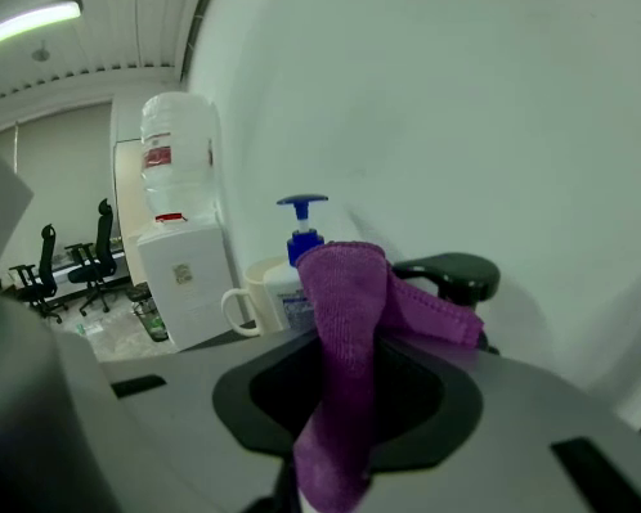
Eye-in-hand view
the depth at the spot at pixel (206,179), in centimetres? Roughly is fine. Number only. 64
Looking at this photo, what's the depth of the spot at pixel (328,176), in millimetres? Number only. 182
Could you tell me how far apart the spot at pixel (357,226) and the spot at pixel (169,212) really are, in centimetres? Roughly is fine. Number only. 72
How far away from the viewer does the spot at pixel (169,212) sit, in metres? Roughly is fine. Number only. 0.60
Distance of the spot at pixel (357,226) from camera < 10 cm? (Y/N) N
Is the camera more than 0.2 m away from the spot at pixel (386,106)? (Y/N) N
